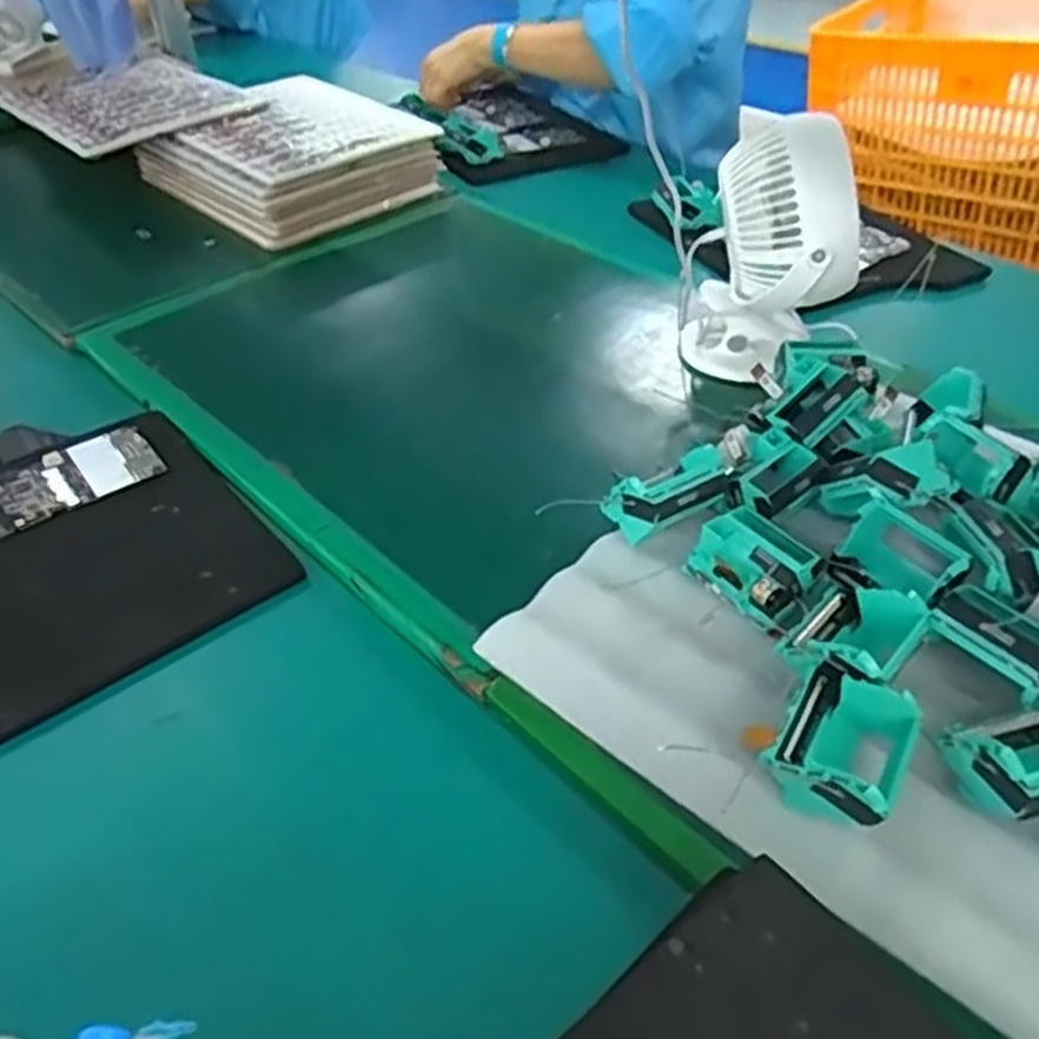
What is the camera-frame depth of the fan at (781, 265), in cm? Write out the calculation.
Opposite edges: (814, 112), (750, 384)
True size across the line of sight ≈ 22.4 cm
Size in the image = √((814 − 750)² + (384 − 112)²) = 279 px
Focal length ≈ 890 px
Distance from the camera = focal length × true size ÷ size in the image = 890 × 22.4 ÷ 279 = 71.5 cm
